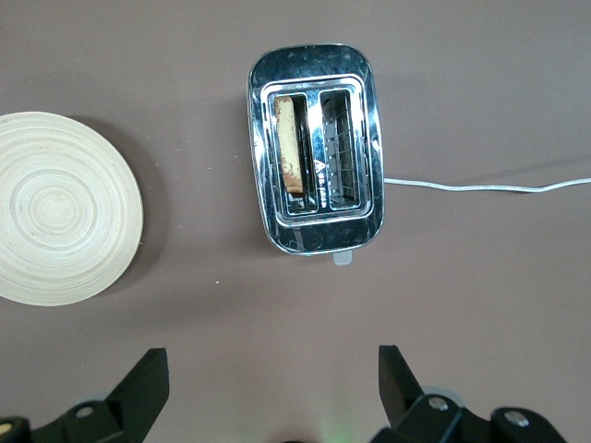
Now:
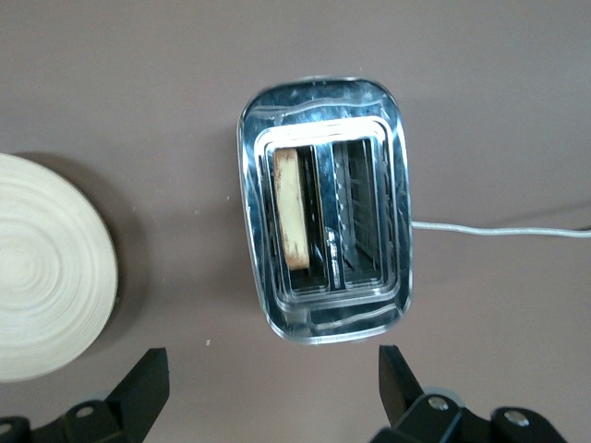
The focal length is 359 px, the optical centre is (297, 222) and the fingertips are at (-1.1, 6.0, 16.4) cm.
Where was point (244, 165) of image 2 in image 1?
[251, 110]
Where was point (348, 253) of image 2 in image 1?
[335, 194]
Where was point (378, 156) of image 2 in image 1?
[355, 105]
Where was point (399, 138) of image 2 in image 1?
[372, 90]
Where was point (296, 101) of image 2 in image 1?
[292, 60]
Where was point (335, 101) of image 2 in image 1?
[322, 61]
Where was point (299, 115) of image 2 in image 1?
[294, 71]
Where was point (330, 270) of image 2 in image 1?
[318, 196]
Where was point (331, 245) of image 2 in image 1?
[319, 175]
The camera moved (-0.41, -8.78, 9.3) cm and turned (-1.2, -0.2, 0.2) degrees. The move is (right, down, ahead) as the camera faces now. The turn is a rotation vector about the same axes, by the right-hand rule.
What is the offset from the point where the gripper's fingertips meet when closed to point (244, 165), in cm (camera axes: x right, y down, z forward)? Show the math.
In image 1: (251, 110)
Lens distortion: small
With the camera's turn undone = (251, 110) rotated by (1.2, 0.2, -0.2) degrees = (252, 102)
Parallax in y = 102 - 165 = -63 px
Pixels from centre = 102 - 222 = -120 px
Depth = (focal length * move down - pixels from centre * move ahead) / parallax = (359 * (-8.78) - (-120) * 9.3) / (-63) = (-3152.02 - (-1116)) / (-63) = -2036.02 / (-63) = 32.3 cm
Right of the camera = (x - centre x) * depth / focal length = (244 - 297) * 32.3 / 359 = -4.8 cm
Down from the camera = (y - centre y) * depth / focal length = (165 - 222) * 32.3 / 359 = -5.1 cm
Offset = (right, down, depth) - fingertips = (-4.8, -5.1, 32.3) - (-1.1, 6.0, 16.4) = (-3.7, -11.1, 15.9) cm
Between the fingers? no
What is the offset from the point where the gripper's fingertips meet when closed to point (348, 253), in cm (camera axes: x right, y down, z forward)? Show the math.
In image 1: (335, 194)
Lens distortion: small
With the camera's turn undone = (335, 194) rotated by (1.2, 0.2, -0.2) degrees = (336, 186)
Parallax in y = 186 - 253 = -67 px
Pixels from centre = 186 - 222 = -36 px
Depth = (focal length * move down - pixels from centre * move ahead) / parallax = (359 * (-8.78) - (-36) * 9.3) / (-67) = (-3152.02 - (-334.8)) / (-67) = -2817.22 / (-67) = 42.0 cm
Right of the camera = (x - centre x) * depth / focal length = (348 - 297) * 42.0 / 359 = 6.0 cm
Down from the camera = (y - centre y) * depth / focal length = (253 - 222) * 42.0 / 359 = 3.6 cm
Offset = (right, down, depth) - fingertips = (6.0, 3.6, 42.0) - (-1.1, 6.0, 16.4) = (7.1, -2.4, 25.6) cm
Between the fingers? no
